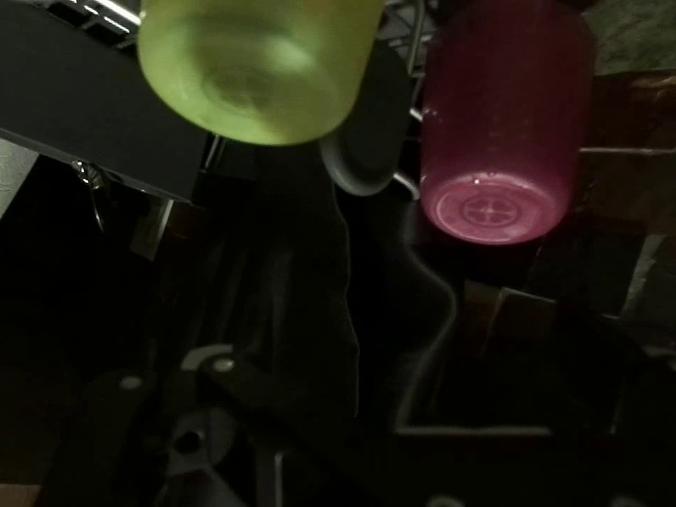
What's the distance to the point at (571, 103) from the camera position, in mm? 210 mm
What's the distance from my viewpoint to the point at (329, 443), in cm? 8.3 cm
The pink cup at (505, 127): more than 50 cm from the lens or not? no
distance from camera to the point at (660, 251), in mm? 282 mm
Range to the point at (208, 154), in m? 0.509 m
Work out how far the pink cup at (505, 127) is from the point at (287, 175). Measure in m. 0.165 m
